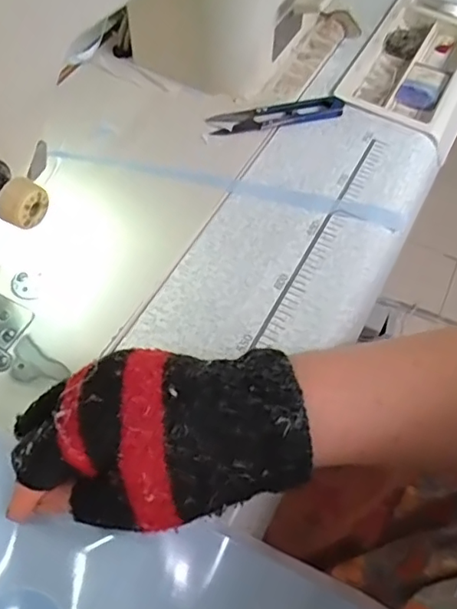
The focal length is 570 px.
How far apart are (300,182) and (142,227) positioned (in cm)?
11.6

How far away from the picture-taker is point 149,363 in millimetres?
258

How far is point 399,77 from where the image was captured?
0.47 metres

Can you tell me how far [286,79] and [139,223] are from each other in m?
0.18

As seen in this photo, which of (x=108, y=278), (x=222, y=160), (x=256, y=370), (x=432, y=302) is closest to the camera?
(x=256, y=370)

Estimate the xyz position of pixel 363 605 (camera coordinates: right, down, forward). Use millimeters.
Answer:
(72, 159, 309)

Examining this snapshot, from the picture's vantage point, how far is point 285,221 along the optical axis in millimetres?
386

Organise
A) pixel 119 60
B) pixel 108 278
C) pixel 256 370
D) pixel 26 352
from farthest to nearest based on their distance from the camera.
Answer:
pixel 119 60 → pixel 108 278 → pixel 26 352 → pixel 256 370

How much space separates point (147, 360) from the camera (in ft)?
0.85

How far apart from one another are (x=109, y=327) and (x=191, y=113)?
0.620 ft

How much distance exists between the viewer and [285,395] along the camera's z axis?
9.78 inches

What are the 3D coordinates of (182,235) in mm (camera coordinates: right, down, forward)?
(-31, -46, 377)

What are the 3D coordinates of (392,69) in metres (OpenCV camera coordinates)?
(0.142, -0.204, 0.488)

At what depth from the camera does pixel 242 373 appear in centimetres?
25.8

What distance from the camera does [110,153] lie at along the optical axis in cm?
40.9

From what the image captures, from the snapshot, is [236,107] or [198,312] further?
[236,107]

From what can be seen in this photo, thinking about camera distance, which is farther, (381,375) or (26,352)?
(26,352)

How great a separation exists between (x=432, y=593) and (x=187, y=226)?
0.29m

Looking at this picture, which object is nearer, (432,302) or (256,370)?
(256,370)

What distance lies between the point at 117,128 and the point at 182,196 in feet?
0.25

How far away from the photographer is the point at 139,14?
413 mm

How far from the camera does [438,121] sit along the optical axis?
44.7 cm

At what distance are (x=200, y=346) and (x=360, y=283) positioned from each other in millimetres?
114
